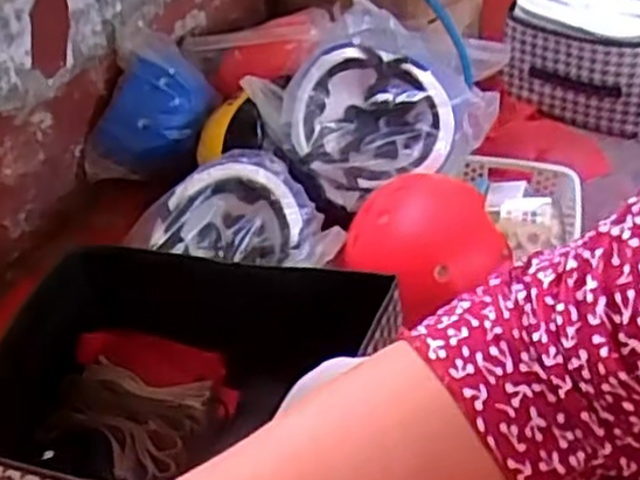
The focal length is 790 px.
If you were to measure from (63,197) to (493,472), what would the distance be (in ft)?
3.358

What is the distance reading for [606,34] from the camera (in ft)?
4.277

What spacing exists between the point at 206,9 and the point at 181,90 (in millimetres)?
271

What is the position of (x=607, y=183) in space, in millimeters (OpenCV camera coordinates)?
(471, -95, 1346)

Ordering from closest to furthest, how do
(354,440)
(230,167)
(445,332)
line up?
(354,440) < (445,332) < (230,167)

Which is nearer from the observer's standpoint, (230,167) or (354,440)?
(354,440)

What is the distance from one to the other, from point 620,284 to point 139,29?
1.105 meters

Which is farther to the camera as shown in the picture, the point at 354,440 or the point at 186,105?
the point at 186,105

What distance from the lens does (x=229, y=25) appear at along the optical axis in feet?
4.887

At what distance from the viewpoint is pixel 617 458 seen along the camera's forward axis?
13.27 inches

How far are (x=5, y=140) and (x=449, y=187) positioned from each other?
0.627 m

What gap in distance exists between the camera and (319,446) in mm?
320

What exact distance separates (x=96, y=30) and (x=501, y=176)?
67.3cm

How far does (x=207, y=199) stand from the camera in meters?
1.076

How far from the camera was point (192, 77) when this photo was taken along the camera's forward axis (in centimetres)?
122.9

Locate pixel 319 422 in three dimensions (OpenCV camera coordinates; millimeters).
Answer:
(-1, 74, 330)

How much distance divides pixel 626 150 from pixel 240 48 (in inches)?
26.55

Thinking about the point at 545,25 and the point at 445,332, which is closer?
the point at 445,332

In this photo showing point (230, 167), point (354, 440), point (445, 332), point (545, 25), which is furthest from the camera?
point (545, 25)

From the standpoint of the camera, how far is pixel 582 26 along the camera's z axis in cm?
132.7

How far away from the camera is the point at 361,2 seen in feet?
3.617

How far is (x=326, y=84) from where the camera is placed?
3.801 feet

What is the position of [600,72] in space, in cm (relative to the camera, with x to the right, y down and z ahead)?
(46.3, -27.9, 134.1)
